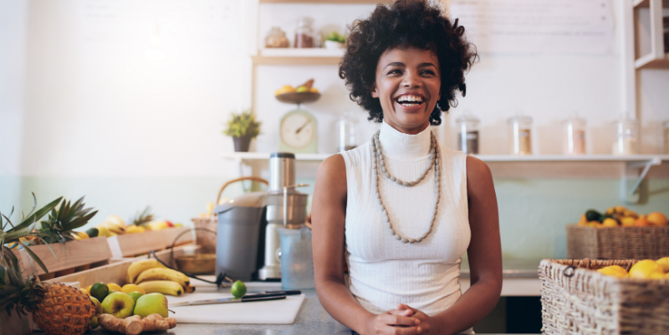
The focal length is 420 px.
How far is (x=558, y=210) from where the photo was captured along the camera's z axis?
2.09 m

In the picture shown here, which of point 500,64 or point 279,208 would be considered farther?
point 500,64

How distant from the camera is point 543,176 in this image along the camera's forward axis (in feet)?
6.88

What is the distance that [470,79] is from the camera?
2.13m

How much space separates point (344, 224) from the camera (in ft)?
2.93

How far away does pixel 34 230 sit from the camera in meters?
0.99

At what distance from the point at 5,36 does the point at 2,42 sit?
0.11 ft

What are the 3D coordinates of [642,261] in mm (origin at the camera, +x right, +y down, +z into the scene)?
(505, 154, 693)

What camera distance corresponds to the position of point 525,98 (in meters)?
2.12

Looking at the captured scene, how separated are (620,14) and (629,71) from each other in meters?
0.29

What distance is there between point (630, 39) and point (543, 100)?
50 cm

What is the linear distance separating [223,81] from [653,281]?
2001 millimetres

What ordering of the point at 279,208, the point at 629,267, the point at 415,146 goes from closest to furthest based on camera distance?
1. the point at 629,267
2. the point at 415,146
3. the point at 279,208

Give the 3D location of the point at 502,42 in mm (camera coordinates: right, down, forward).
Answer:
(842, -628, 2125)

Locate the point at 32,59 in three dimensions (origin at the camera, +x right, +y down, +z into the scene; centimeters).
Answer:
(-154, -55, 216)

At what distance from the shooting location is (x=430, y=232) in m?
0.83

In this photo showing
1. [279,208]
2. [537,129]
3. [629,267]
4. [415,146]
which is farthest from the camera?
[537,129]

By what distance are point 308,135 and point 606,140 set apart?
1465 mm

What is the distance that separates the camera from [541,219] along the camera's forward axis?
2.09m

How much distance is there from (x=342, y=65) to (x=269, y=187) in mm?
543

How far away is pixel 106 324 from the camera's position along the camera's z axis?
2.61ft

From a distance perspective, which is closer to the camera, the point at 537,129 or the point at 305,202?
the point at 305,202

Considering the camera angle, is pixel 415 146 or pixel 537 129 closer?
pixel 415 146
